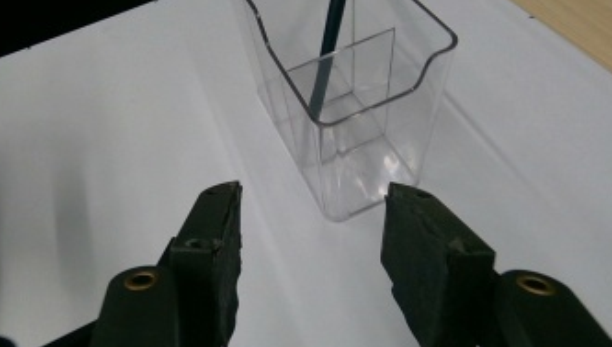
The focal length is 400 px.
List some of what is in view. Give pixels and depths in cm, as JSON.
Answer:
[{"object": "dark-handled brush", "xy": [331, 33], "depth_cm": 21.6}]

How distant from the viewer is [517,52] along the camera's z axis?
0.967 ft

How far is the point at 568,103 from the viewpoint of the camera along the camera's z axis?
0.266m

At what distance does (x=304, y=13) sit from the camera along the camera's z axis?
21.9 cm

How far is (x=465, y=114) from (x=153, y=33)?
0.865ft

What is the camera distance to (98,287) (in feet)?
0.720

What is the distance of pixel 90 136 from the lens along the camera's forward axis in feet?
0.933

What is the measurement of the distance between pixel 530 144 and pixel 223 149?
0.625 ft

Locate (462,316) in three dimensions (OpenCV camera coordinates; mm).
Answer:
(28, 26, 75)

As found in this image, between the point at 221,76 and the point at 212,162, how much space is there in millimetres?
82

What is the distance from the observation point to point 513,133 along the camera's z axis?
256mm

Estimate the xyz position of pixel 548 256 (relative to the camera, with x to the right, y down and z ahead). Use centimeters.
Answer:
(12.2, 4.2, 21.0)

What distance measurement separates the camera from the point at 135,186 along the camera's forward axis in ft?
0.843

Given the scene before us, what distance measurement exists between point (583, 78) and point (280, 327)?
0.252 metres

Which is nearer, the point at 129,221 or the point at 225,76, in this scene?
the point at 129,221

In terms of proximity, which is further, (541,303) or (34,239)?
(34,239)

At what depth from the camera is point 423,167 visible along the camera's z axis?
247 millimetres

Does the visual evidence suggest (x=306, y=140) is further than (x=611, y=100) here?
No
